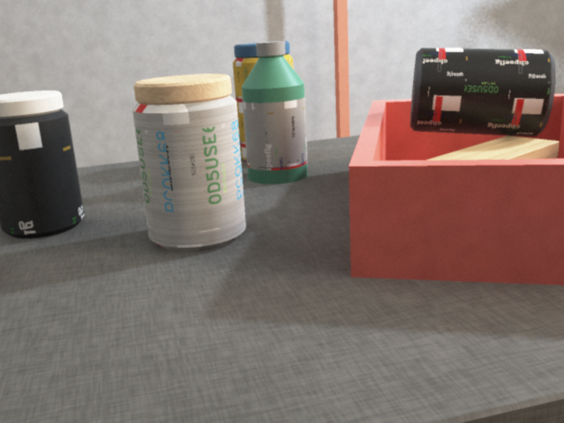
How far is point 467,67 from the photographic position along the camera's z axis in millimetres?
494

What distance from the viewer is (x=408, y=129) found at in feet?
2.073

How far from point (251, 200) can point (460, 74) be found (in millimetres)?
219

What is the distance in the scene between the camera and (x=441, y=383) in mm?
271

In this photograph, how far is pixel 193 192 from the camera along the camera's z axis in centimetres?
42.5

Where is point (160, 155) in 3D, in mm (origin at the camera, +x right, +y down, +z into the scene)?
(-88, -40, 418)

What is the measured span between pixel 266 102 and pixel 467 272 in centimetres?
30.0

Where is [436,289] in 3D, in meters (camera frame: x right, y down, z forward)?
(0.095, 0.048, 0.364)

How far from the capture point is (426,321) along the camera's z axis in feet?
1.070

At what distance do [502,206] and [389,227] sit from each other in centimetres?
6.7

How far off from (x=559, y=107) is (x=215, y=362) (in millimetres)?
469

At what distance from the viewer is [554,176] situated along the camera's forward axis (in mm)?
343

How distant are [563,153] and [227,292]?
397 mm

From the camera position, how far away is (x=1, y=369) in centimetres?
29.7

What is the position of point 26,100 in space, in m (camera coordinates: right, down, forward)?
(-0.205, -0.089, 0.459)

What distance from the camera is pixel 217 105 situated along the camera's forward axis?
0.419 meters

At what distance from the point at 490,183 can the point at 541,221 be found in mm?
37

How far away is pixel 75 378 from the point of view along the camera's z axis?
11.31 inches

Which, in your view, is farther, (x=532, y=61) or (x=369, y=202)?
(x=532, y=61)
